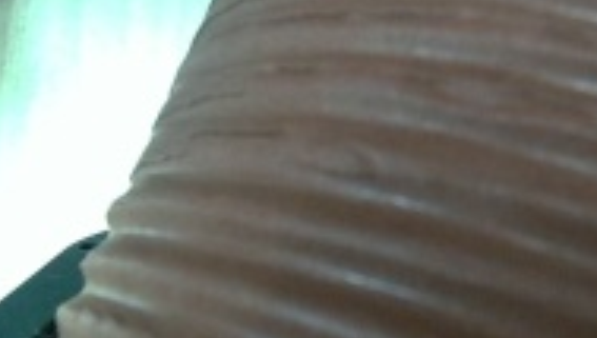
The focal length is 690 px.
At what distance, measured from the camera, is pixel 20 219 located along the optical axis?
178mm

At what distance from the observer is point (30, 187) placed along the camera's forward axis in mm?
179

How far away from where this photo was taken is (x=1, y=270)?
0.18 m

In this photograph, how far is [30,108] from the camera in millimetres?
182

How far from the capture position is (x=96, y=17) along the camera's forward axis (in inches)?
7.30

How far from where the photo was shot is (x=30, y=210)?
0.18 meters

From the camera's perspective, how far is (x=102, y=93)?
18.2cm
